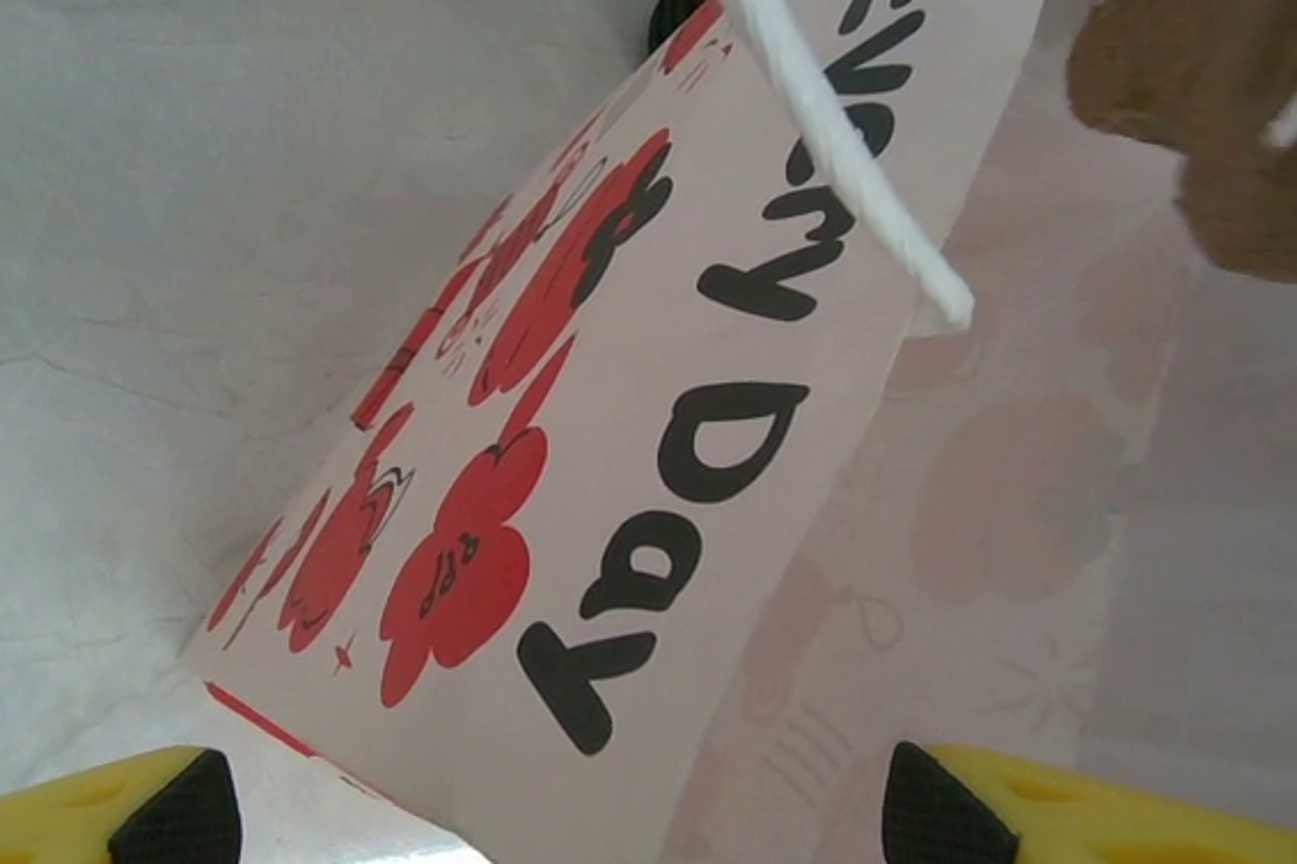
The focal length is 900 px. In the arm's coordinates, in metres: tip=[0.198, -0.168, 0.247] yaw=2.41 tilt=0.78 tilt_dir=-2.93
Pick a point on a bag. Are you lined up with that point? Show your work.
Bag: at (590, 587)
Where the gripper would land if lowered straight down: (560, 792)
Gap right in the image: about 0.003 m
Gap up in the image: about 0.021 m
Image right, in the arm's axes = (cos(yaw), sin(yaw)) = (cos(2.41), sin(2.41)) = (-0.744, 0.668)
Image up, in the arm's axes = (-sin(yaw), cos(yaw)) = (-0.668, -0.744)
Move = gap right * image right + gap up * image up = 0.003 * (-0.744, 0.668) + 0.021 * (-0.668, -0.744) = (-0.016, -0.014) m
Target = tip + move = (0.198, -0.168) + (-0.016, -0.014) = (0.182, -0.182) m
Distance to move = sqrt((-0.016)^2 + (-0.014)^2) = 0.021 m
Lined up (within 0.02 m)? 0.021 >= 0.02, so no
